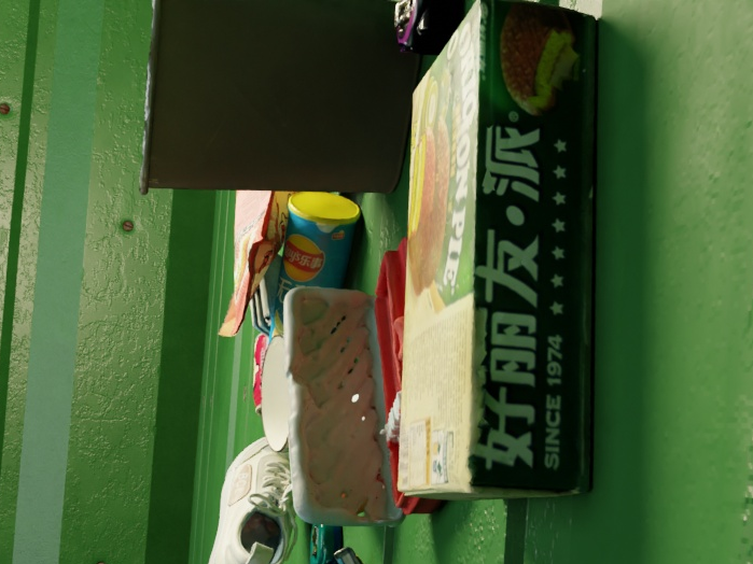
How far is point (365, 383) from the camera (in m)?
0.640
